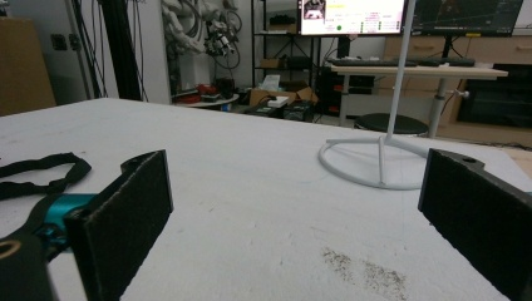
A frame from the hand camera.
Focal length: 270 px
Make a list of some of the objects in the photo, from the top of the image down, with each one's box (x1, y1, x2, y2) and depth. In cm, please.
computer monitor: [297, 0, 407, 36], 161.2 cm
computer monitor: [412, 0, 523, 38], 147.9 cm
cardboard box: [0, 18, 55, 117], 156.2 cm
cardboard box: [269, 24, 297, 34], 296.7 cm
black keyboard: [407, 58, 476, 66], 143.3 cm
black keyboard: [327, 59, 418, 66], 145.8 cm
cardboard box: [260, 59, 285, 69], 309.8 cm
white desk: [331, 65, 507, 138], 124.3 cm
cardboard box: [250, 80, 319, 107], 274.8 cm
white desk: [0, 99, 532, 301], 22.2 cm
black round stool: [355, 113, 429, 137], 120.2 cm
black strap: [0, 153, 92, 201], 24.6 cm

